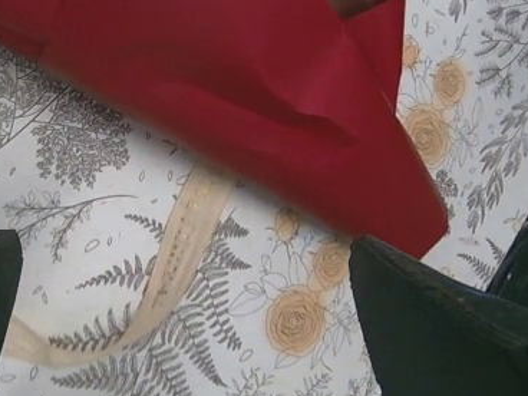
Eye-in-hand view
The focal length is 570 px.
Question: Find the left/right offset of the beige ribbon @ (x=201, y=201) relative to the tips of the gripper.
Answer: 0.8cm right

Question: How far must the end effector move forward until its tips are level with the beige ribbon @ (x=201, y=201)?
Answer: 10.1cm

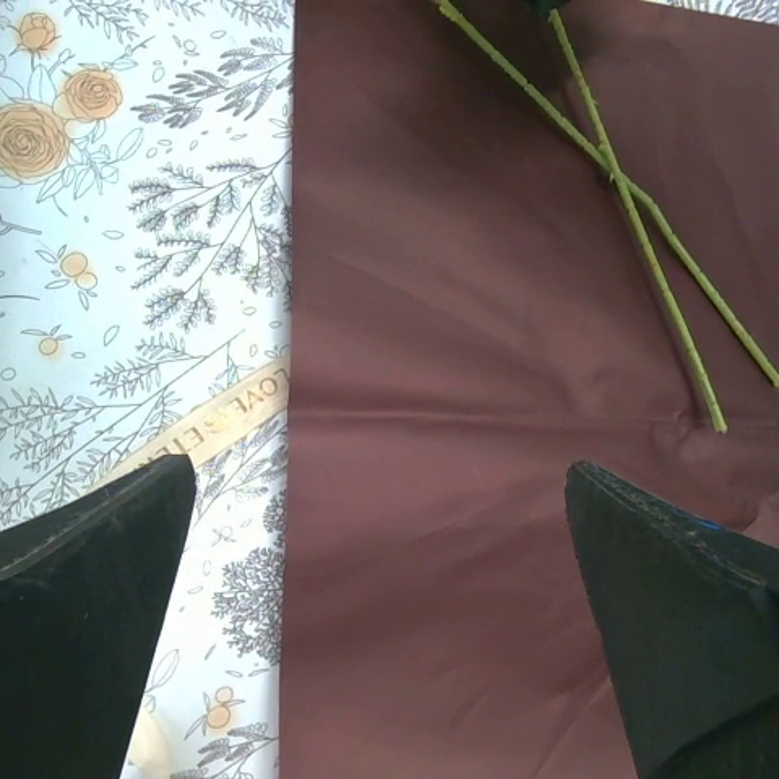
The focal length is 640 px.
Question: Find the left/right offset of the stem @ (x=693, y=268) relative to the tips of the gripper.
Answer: 19.2cm right

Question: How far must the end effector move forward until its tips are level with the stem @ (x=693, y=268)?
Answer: 23.0cm

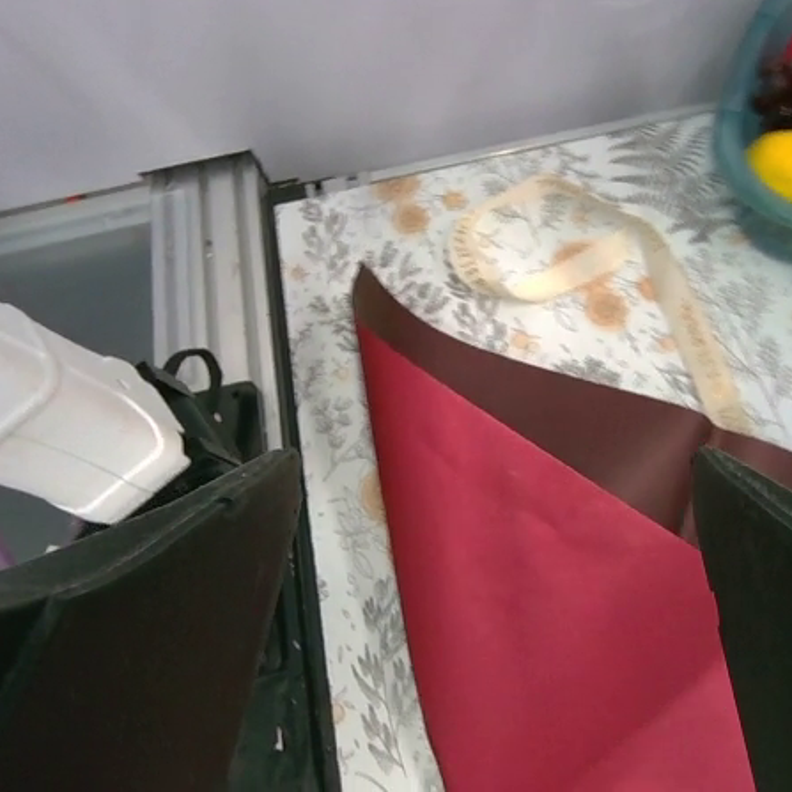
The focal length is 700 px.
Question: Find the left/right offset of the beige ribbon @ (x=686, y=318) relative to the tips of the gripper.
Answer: 13.4cm right

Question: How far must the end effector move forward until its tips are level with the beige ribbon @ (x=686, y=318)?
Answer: 27.3cm

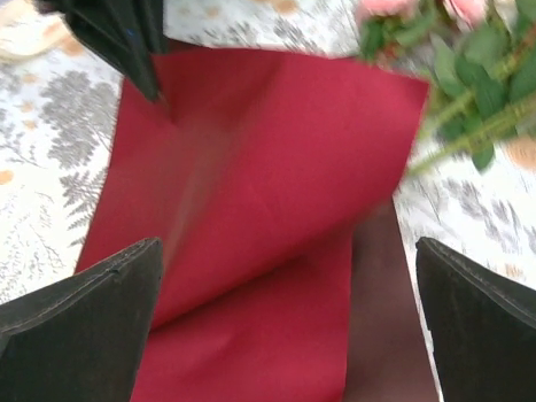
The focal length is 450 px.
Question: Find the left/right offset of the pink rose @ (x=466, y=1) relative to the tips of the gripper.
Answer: 16.7cm right

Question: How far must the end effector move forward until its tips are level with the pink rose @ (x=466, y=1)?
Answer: 33.4cm

